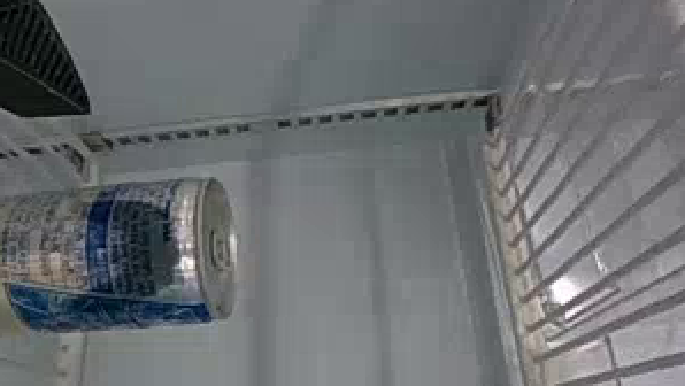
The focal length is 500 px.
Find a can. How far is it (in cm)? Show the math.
Pixel: (97, 258)
Edge pixels: (40, 195), (50, 332)
Size in the image = √((50 - 40)² + (332 - 195)²) = 137 px
True size ≈ 4.8 cm
Depth = focal length × true size / size in the image = 500 × 4.8 / 137 = 17.5 cm
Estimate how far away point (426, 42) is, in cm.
27.1
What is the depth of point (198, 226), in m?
0.160
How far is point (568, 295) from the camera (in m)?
0.229
